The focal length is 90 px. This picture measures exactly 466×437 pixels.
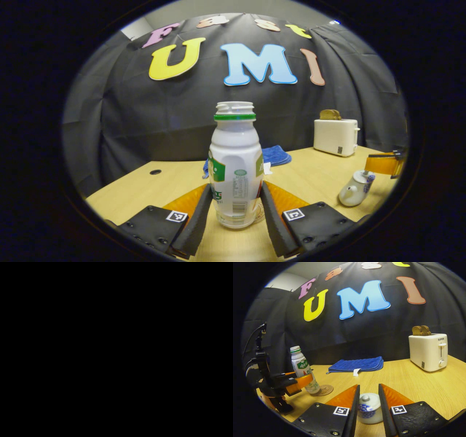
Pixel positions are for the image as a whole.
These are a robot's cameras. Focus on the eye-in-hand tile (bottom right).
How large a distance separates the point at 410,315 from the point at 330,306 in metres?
0.562

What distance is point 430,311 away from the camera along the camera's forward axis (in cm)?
32.8

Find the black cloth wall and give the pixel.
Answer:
[274,331]

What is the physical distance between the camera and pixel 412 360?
0.366m

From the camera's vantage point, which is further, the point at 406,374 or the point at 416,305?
the point at 416,305

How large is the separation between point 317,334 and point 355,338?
0.315m

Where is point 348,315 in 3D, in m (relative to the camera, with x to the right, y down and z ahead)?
(-0.013, -0.251, 0.534)

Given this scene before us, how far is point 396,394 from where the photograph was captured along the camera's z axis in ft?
0.286

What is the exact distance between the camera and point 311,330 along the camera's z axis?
64.3 cm

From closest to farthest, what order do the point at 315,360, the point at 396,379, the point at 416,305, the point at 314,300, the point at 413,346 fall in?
the point at 396,379 < the point at 413,346 < the point at 416,305 < the point at 314,300 < the point at 315,360

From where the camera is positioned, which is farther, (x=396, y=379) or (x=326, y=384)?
(x=326, y=384)

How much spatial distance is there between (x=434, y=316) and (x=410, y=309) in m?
0.201

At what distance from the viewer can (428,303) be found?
321 mm

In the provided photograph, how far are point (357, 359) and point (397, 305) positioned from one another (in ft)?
1.674

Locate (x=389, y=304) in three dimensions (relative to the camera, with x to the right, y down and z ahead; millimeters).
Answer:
(244, -336, 434)

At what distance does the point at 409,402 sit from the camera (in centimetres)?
6.4

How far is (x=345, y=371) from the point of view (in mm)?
480

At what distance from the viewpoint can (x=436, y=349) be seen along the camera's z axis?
17.4cm

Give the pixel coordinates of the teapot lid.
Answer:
[368, 400]

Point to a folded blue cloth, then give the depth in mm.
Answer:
(357, 364), 522 mm

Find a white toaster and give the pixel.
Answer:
[429,351]
